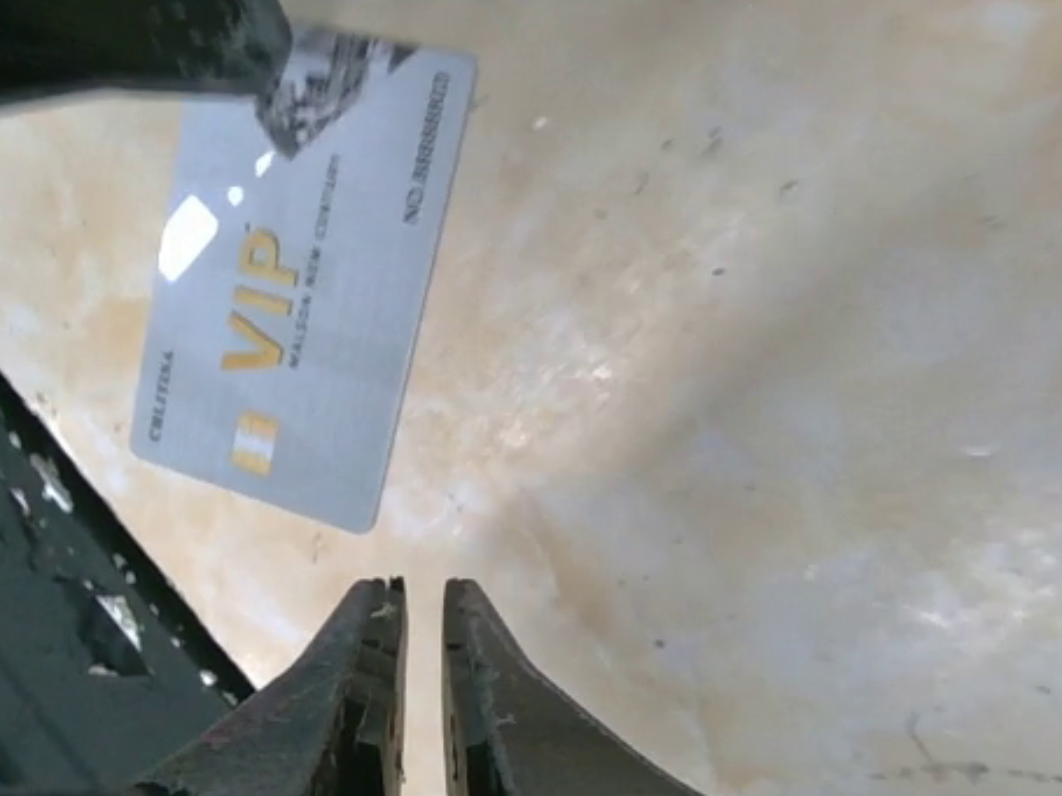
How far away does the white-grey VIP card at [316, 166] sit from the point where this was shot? 17.9 cm
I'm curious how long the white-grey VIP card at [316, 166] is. 8.5 cm
